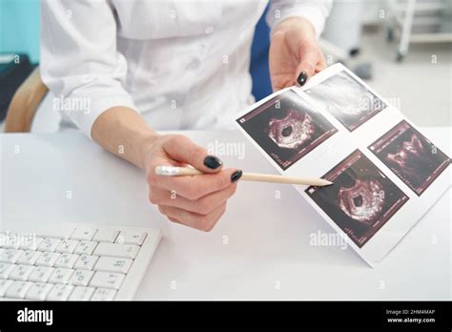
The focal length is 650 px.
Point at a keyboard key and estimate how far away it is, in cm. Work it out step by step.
Pixel: (116, 250)
Edges: (95, 249), (137, 251)
Span in the image = sqrt((137 - 95)**2 + (251 - 249)**2) = 42 px
Actual span ~ 3.9 cm
Distance from the camera = focal length * actual span / span in the image = 650 * 3.9 / 42 = 60.4 cm
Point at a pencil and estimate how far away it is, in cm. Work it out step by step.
Pixel: (245, 176)
Edges: (155, 170), (331, 183)
Span in the image = sqrt((331 - 155)**2 + (183 - 170)**2) = 176 px
Actual span ~ 15.6 cm
Distance from the camera = focal length * actual span / span in the image = 650 * 15.6 / 176 = 57.6 cm
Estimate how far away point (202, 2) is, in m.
0.801
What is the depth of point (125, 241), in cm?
61.5
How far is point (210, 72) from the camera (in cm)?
89.0
